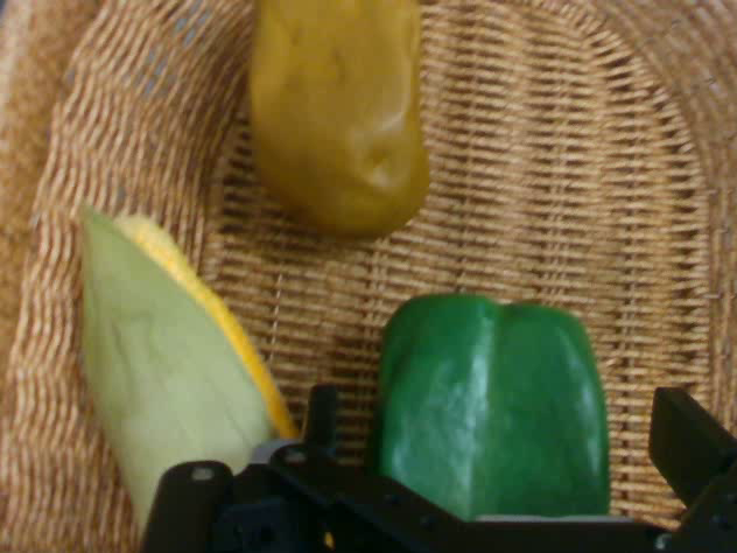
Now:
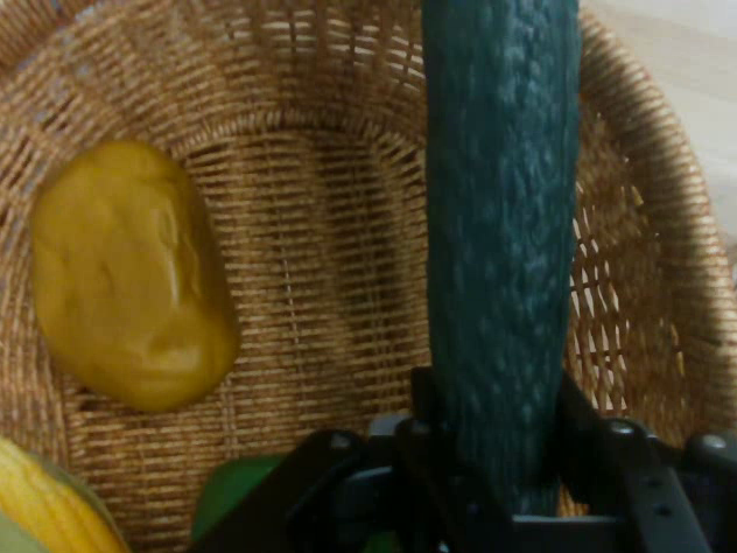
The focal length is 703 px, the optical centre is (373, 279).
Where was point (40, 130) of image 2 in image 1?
out of view
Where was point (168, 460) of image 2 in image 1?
[306, 306]
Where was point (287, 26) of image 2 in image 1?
out of view
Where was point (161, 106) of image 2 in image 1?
out of view
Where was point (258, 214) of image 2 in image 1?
[454, 79]
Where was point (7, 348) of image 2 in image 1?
[156, 145]
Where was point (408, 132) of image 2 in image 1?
[628, 34]
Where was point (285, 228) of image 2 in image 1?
[480, 99]
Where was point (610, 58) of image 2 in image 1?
out of view
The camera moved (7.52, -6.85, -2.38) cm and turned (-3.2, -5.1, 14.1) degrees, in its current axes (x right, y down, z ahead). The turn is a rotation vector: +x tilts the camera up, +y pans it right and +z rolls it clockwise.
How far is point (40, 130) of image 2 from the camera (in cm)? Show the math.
Match in image 1: out of view, so can't triangulate
Depth by eye ≈ 25.8 cm
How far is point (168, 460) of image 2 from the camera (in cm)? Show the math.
Match in image 1: (306, 306)
Lens distortion: small
Without the rotation = (306, 306) rotated by (3.2, 5.1, -14.1) degrees = (372, 275)
Shift in x = 372 - 168 = 204 px
Pixels from centre = 372 - 373 = -1 px
Depth = (focal length × move right - pixels from centre × move ahead) / shift = (703 × 7.52 - (-1) × (-2.38)) / 204 = (5286.56 - 2.38) / 204 = 5284.18 / 204 = 25.9 cm
